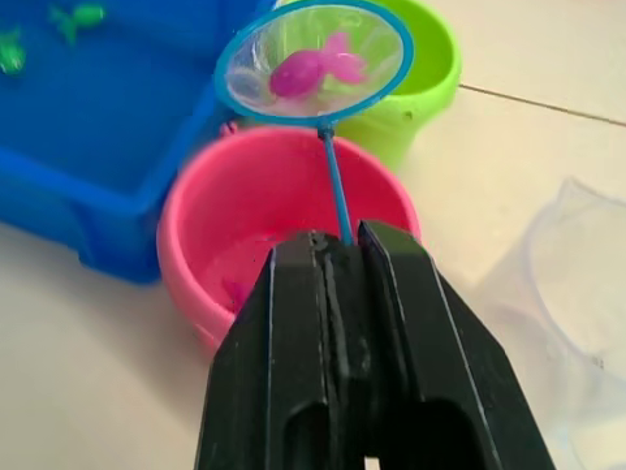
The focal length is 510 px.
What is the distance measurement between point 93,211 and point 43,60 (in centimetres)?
16.2

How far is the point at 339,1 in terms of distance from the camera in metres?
0.206

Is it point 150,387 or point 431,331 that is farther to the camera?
point 150,387

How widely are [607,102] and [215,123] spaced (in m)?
0.360

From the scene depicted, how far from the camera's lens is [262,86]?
0.204 meters

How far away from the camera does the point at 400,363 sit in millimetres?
61

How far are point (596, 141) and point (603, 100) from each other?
56mm

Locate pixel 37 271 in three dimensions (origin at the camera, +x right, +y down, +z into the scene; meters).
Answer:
(-0.141, 0.019, 0.262)

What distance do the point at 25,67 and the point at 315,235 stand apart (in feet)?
1.029

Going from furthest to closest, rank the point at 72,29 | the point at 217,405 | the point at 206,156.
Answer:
the point at 72,29 > the point at 206,156 > the point at 217,405

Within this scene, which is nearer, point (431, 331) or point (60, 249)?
point (431, 331)

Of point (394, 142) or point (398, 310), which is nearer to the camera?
point (398, 310)

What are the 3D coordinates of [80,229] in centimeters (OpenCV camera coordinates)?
(-10.9, -0.3, 23.9)

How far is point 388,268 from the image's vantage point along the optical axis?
71 mm

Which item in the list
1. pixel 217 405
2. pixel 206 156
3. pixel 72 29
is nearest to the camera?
pixel 217 405

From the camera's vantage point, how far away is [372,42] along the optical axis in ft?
0.666

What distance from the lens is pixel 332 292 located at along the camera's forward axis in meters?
0.071

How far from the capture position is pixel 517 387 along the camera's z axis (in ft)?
0.200

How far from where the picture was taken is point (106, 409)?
23.5cm

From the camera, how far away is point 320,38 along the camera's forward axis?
207mm

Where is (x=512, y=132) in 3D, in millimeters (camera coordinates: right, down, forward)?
(155, -80, 391)

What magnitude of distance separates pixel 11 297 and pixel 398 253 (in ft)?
0.800

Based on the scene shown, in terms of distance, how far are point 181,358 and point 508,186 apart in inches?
9.60
